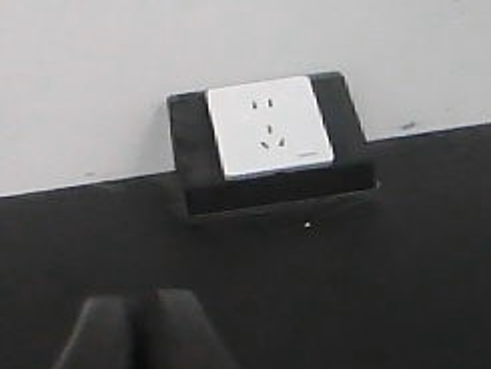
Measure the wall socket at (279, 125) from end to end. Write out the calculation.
Physical size ~ 8.7 cm
Edge pixels: (214, 136), (323, 118)
Size in pixels = sqrt((323 - 214)**2 + (136 - 118)**2) = 110 px
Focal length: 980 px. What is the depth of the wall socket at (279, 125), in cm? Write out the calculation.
Distance = focal length * physical size / size in pixels = 980 * 8.7 / 110 = 77.5 cm
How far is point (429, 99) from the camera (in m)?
0.832
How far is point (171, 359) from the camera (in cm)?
9.7
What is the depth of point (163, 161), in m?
0.831
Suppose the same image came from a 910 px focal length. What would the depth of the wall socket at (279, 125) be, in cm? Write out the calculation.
Distance = focal length * physical size / size in pixels = 910 * 8.7 / 110 = 72.0 cm
